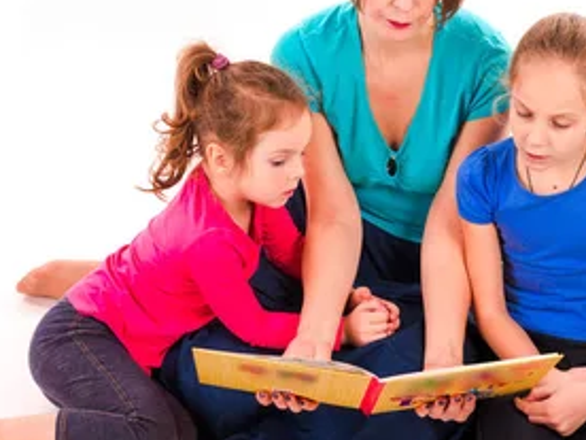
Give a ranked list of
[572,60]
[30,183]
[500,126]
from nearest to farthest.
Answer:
[572,60]
[500,126]
[30,183]

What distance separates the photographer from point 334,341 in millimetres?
3177

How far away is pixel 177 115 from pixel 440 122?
1.87 ft

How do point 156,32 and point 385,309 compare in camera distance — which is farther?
point 156,32

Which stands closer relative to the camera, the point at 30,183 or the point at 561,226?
the point at 561,226

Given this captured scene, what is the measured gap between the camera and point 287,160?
3043mm

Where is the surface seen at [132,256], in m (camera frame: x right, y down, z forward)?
(-0.32, 0.07, 3.25)

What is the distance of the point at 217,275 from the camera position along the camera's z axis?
10.1 ft

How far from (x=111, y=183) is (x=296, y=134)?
134 cm

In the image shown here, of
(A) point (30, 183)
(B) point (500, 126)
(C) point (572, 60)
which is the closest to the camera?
(C) point (572, 60)

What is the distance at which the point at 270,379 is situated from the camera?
2.89 metres

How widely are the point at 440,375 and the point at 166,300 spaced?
0.66m

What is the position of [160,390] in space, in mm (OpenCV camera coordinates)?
(-258, 331, 3150)

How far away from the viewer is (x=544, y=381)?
9.94 feet

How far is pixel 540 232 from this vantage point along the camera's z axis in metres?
3.09

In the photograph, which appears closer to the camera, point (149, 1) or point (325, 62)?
point (325, 62)

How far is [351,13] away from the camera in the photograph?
11.1 ft

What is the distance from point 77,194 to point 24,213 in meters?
0.17

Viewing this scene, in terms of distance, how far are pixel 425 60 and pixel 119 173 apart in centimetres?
127

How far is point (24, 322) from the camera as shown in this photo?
12.0ft

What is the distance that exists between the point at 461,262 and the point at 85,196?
1348 millimetres

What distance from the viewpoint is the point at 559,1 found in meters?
4.89

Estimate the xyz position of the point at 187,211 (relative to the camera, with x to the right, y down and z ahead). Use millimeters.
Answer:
(-204, -17, 3146)
